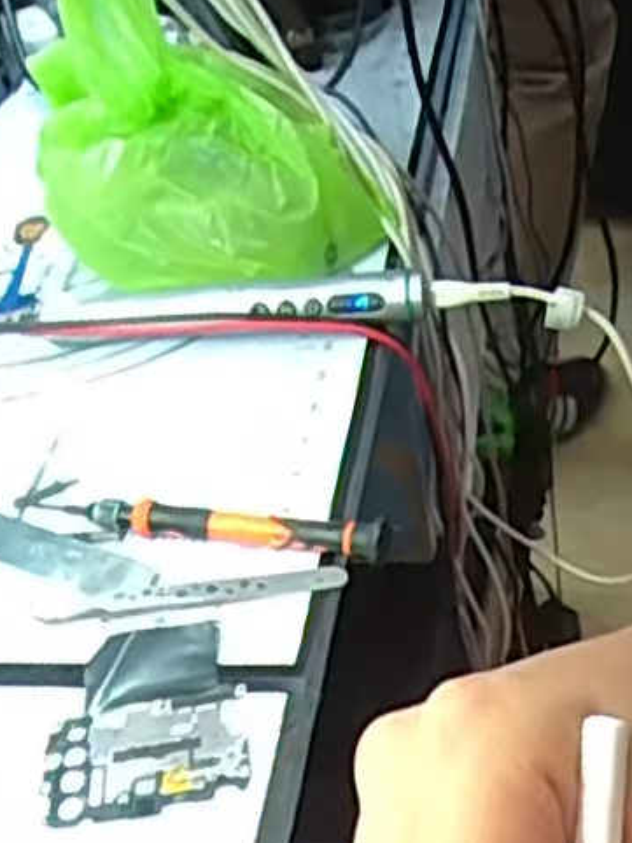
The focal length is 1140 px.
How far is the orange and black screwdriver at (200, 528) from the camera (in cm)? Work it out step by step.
Edges: (18, 509), (383, 542)
Real span across the line of sight: about 13.7 cm
Span in the image = sqrt((383 - 18)^2 + (542 - 509)^2) = 366 px
Depth = focal length * real span / span in the image = 1140 * 13.7 / 366 = 42.7 cm
